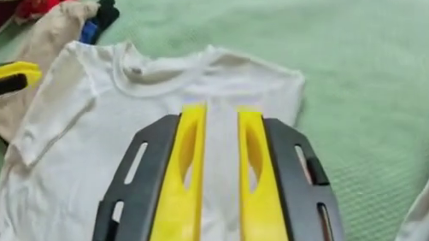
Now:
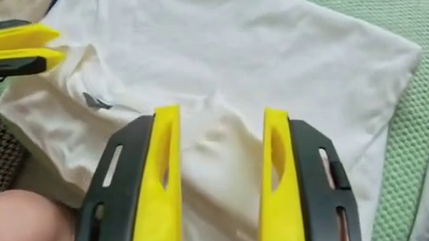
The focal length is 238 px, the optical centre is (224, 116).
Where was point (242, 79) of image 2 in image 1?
hidden
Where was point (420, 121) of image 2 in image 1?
out of view
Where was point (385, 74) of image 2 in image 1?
hidden
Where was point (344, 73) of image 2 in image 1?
hidden
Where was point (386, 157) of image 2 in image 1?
out of view
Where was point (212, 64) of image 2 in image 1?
hidden
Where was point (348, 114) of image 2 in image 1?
out of view
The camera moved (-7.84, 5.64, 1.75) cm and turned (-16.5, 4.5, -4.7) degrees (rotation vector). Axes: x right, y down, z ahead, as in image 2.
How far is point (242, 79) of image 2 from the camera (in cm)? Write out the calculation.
In image 1: hidden, so can't triangulate
Depth by eye ≈ 21.3 cm
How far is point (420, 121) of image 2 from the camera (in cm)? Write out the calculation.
In image 1: out of view, so can't triangulate
Depth by eye ≈ 17.3 cm
